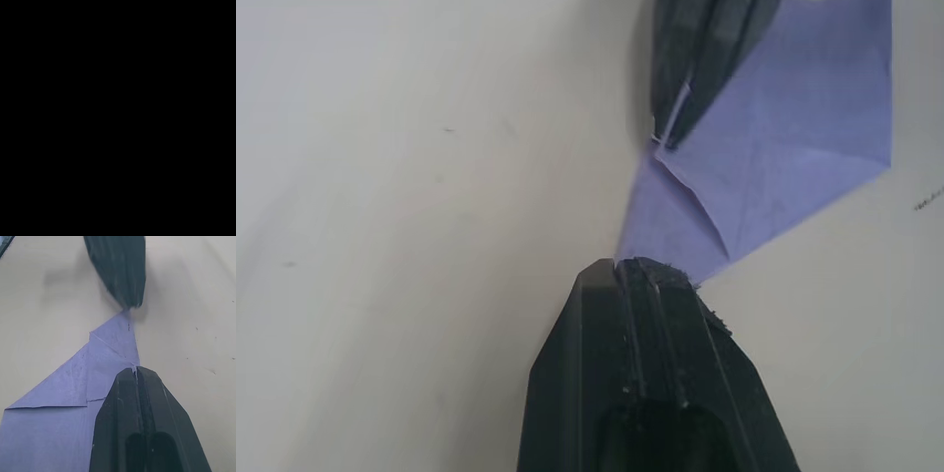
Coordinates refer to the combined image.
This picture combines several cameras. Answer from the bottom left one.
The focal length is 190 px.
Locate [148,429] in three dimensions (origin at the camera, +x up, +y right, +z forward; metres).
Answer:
(-0.024, 0.009, 0.060)

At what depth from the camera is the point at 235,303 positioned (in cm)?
13.5

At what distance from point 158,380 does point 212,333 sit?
0.064 m

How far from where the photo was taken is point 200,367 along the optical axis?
107 millimetres

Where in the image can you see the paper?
[108, 359]

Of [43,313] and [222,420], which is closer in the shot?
[222,420]

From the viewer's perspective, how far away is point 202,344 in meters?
0.115

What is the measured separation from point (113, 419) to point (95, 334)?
6.8 cm

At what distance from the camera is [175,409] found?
67mm

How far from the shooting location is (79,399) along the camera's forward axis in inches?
3.74

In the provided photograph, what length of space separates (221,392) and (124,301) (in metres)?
0.073

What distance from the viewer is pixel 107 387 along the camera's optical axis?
0.098 metres

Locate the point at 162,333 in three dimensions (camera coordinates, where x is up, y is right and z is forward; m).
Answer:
(0.013, 0.028, 0.121)

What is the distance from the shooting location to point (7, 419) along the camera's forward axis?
94mm

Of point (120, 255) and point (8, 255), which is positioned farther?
point (8, 255)

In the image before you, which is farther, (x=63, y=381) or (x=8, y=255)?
(x=8, y=255)

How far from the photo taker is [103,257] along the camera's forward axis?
10.9 cm
